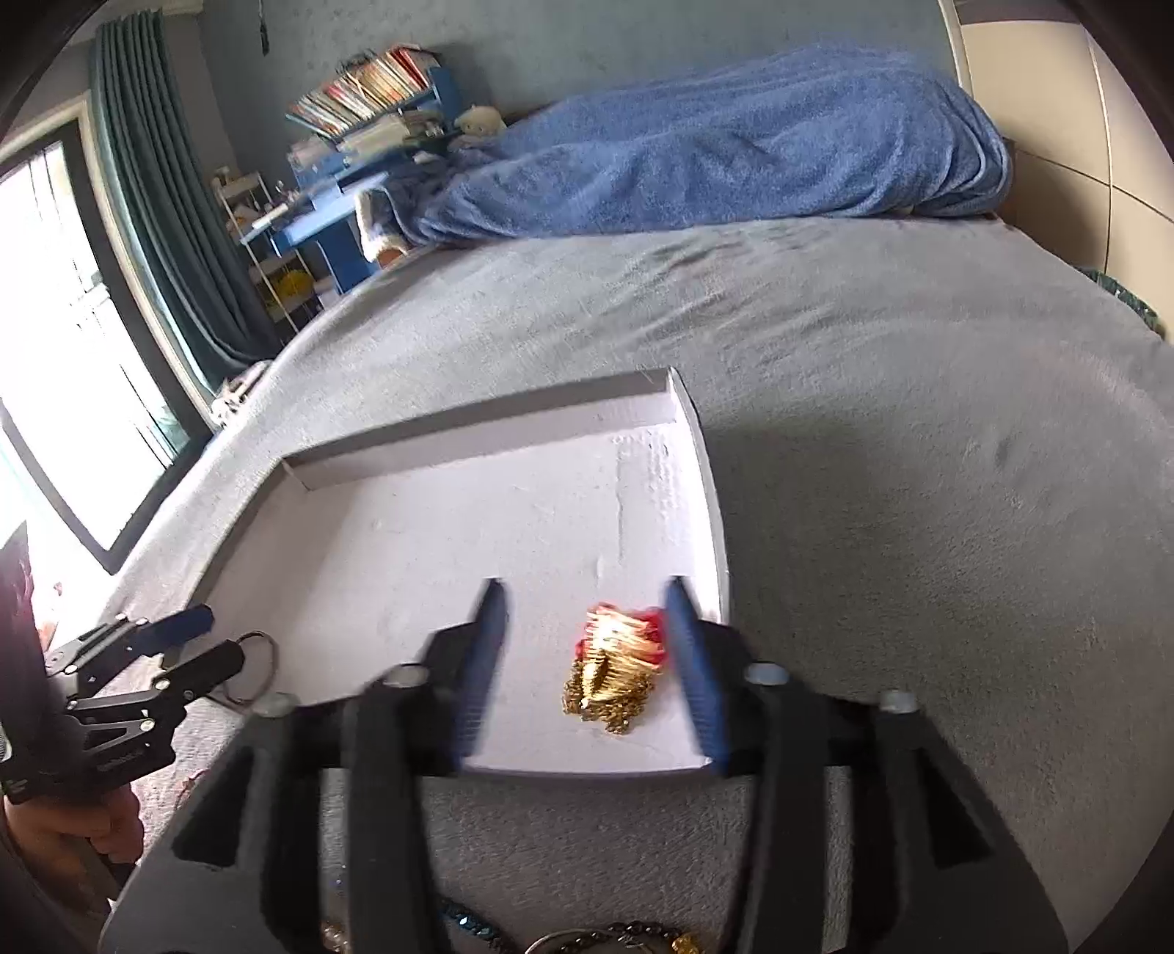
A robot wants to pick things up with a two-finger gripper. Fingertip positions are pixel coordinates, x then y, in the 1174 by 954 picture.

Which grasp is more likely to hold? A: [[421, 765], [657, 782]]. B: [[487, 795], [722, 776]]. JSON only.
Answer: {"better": "B", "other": "finger_hits_object"}

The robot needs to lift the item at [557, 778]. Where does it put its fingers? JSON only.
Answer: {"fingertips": [[597, 825], [601, 752]]}

